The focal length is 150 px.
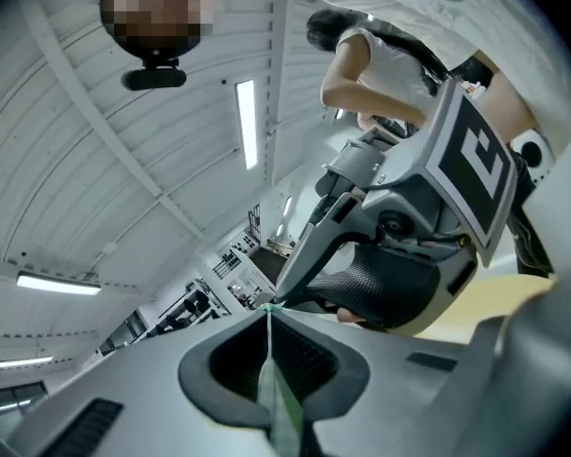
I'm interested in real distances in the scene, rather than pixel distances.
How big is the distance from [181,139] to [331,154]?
3.087m

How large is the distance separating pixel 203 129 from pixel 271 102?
3.664 ft

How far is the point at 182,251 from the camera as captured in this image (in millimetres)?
2777

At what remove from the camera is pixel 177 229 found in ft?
7.776

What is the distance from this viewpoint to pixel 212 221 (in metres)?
3.127

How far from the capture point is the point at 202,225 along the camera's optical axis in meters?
2.948

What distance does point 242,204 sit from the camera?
340.8cm

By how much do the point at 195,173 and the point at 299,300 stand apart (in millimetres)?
2298

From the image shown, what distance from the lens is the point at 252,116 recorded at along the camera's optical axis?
154.9 cm

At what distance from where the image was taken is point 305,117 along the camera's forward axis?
2907 mm

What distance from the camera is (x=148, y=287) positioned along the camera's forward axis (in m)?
2.378

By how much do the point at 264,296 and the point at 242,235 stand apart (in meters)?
3.153

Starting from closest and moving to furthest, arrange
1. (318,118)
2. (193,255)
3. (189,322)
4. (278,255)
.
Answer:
(189,322), (193,255), (318,118), (278,255)

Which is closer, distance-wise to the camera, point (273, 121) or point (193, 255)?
point (273, 121)

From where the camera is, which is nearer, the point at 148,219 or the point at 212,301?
the point at 148,219

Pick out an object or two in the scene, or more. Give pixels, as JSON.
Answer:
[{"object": "thin green pouch", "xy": [276, 404]}]

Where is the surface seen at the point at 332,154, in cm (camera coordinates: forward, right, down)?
(340.4, 110.1, -171.0)

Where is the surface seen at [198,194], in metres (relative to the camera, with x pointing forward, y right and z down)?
(2.279, -1.405, -0.572)
